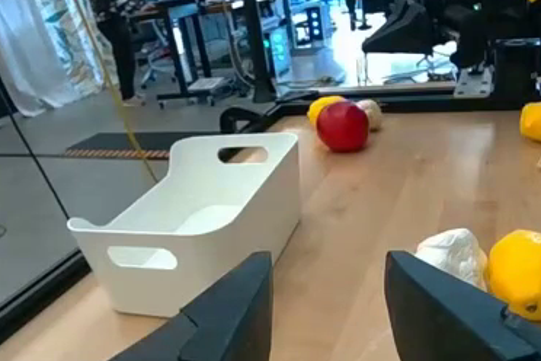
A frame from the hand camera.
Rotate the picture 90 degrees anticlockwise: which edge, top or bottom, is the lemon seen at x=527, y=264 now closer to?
top
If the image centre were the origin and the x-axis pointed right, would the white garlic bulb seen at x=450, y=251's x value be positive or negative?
positive
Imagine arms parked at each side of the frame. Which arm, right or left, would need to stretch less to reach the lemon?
right
